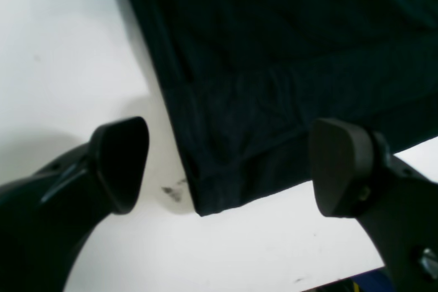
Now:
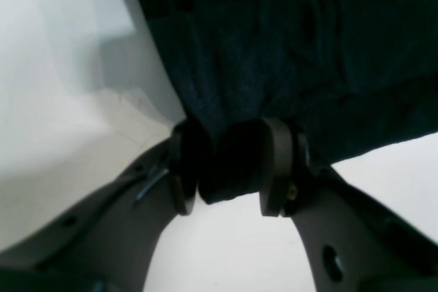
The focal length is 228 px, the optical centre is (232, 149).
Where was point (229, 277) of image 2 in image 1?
[222, 277]
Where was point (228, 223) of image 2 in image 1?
[220, 235]
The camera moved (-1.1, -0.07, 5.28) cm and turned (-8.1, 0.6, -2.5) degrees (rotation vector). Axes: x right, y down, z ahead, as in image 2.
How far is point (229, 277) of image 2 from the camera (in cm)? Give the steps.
In image 1: (222, 277)
Lens distortion: small
With the camera's turn undone = (222, 277) rotated by (8.1, -0.6, 2.5) degrees = (216, 237)
Parallax in y = 237 − 277 = -40 px
Pixels from centre = 237 − 149 = 88 px
Depth = (focal length × move down − pixels from centre × move ahead) ÷ parallax = (228 × (-0.07) − 88 × 5.28) ÷ (-40) = (-15.96 − 464.64) ÷ (-40) = -480.6 ÷ (-40) = 12.0 cm
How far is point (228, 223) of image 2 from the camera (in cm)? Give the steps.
In image 1: (220, 235)
Lens distortion: small
With the camera's turn undone = (220, 235) rotated by (8.1, -0.6, 2.5) degrees = (215, 199)
Parallax in y = 199 − 223 = -24 px
Pixels from centre = 199 − 149 = 50 px
Depth = (focal length × move down − pixels from centre × move ahead) ÷ parallax = (228 × (-0.07) − 50 × 5.28) ÷ (-24) = (-15.96 − 264) ÷ (-24) = -279.96 ÷ (-24) = 11.7 cm
